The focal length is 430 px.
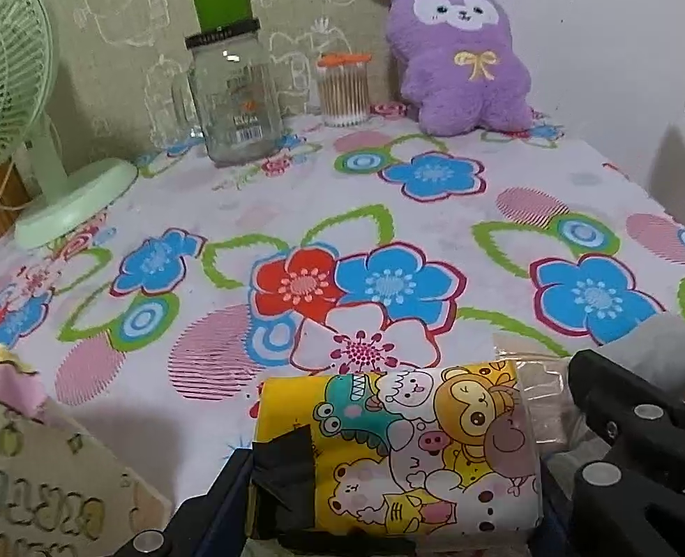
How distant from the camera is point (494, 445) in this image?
0.303 ft

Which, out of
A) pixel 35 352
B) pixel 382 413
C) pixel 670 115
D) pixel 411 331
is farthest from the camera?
pixel 670 115

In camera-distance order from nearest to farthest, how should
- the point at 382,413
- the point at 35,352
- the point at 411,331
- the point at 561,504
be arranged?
the point at 561,504 → the point at 382,413 → the point at 411,331 → the point at 35,352

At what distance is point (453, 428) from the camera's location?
0.320 feet

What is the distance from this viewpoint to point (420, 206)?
0.945ft

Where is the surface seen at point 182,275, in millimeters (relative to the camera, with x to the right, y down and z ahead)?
(-105, -5, 269)

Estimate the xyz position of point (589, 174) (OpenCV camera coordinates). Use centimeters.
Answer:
(20.3, -9.5, 31.2)

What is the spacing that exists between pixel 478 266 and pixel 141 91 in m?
0.478

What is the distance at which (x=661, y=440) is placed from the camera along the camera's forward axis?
6.0 cm

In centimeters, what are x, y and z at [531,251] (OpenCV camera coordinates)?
(11.0, -1.8, 23.5)

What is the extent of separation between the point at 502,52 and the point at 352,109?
0.171 metres

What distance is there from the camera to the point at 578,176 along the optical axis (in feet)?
1.019

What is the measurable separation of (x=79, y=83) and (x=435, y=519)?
610 mm

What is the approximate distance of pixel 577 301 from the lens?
0.198 meters

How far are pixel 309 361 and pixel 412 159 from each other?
22.6 centimetres

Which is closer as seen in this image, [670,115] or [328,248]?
[328,248]

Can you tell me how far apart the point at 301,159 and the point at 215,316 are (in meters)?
0.208

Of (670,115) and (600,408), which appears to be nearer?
(600,408)

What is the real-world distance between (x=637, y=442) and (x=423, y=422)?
0.052 meters

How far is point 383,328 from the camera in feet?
0.665

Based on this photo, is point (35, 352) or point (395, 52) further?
point (395, 52)

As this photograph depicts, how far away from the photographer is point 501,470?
87 millimetres

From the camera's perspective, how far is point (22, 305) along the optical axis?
0.291m
